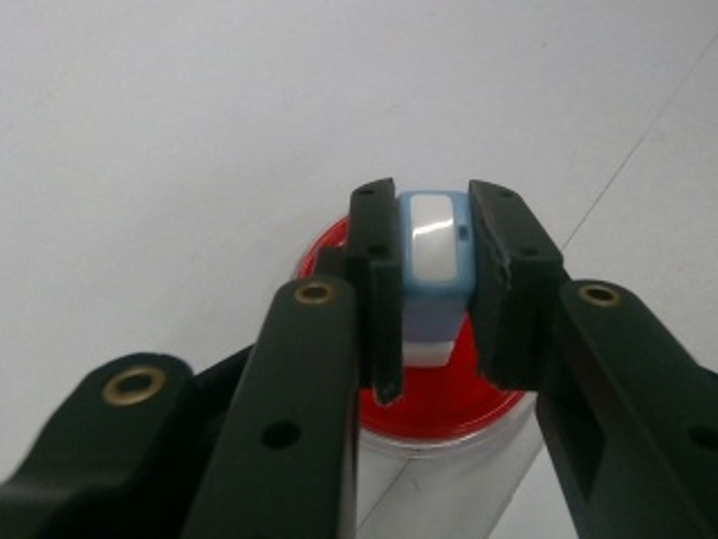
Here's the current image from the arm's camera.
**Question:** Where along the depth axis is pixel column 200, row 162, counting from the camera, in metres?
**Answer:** I'd say 0.185 metres.

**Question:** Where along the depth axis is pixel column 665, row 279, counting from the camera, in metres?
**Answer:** I'd say 0.160 metres.

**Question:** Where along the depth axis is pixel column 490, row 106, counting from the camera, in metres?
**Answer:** I'd say 0.198 metres.

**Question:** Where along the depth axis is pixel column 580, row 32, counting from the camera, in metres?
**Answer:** I'd say 0.220 metres.

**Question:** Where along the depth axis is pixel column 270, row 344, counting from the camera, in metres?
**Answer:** I'd say 0.068 metres.

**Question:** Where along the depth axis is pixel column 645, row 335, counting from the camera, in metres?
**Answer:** I'd say 0.066 metres.

